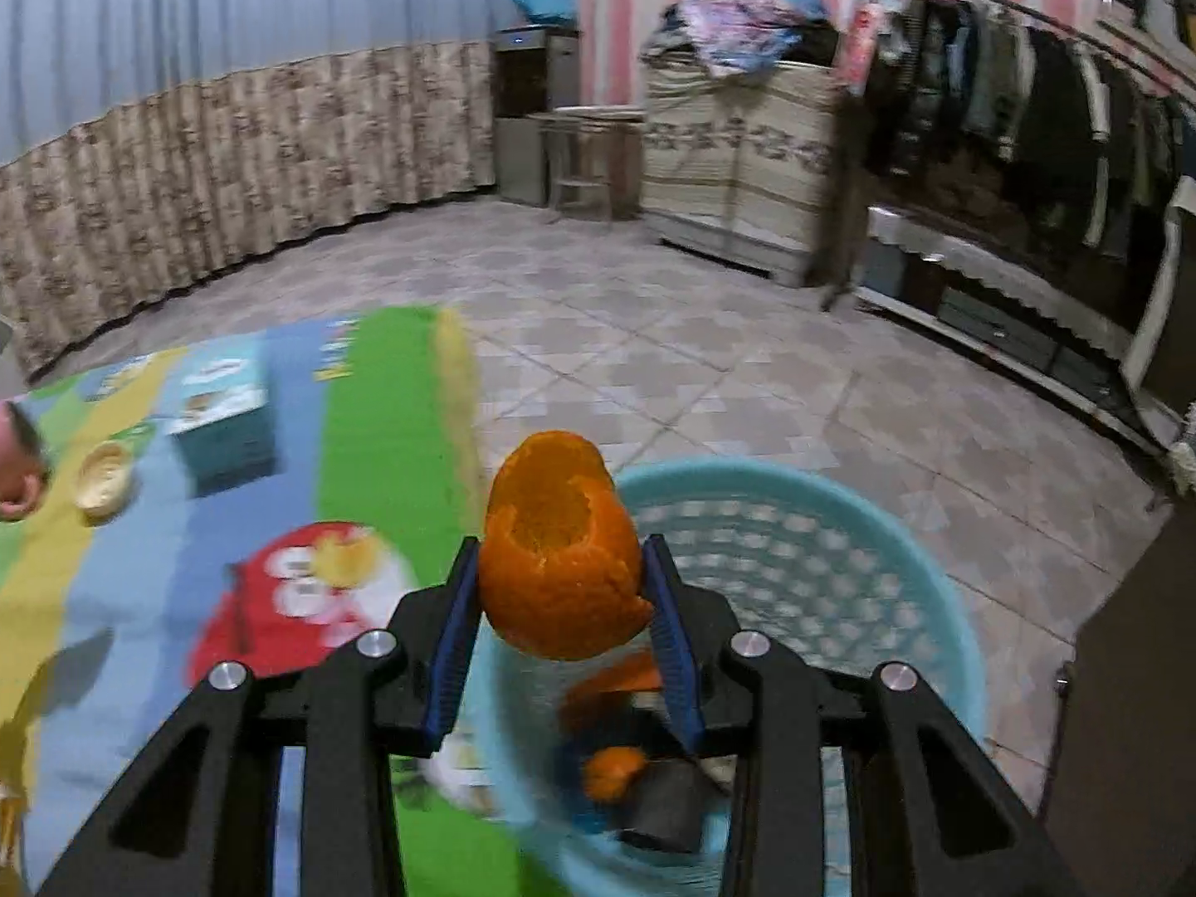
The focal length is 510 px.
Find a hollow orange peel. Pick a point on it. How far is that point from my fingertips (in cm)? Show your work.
Where the fingertips would meet: pixel (564, 555), depth ≈ 12.9 cm
Hollow orange peel: pixel (559, 546), depth ≈ 9.7 cm
Ahead = object depth − fingertip depth = 9.7 − 12.9 = -3.2 cm
Right of the fingertips ≈ -0.1 cm
Down from the fingertips ≈ -1.1 cm
Straight-line distance = √(ahead² + right² + down²) = √((-3.2)² + (-0.1)² + (-1.1)²) = 3.4 cm
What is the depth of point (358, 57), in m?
1.94
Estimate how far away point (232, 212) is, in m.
1.89
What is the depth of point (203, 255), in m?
1.86
